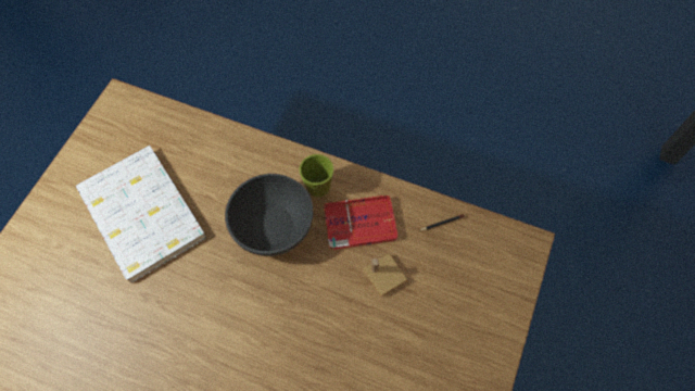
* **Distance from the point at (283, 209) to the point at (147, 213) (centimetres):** 27.3 centimeters
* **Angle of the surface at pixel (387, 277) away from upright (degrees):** 90°
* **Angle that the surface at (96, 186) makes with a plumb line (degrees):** 90°
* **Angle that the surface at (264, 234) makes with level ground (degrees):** 0°
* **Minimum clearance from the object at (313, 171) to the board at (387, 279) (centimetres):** 17.7 centimeters
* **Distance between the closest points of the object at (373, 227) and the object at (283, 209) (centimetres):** 3.5 centimeters
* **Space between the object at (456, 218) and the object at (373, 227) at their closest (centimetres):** 4.5 centimeters
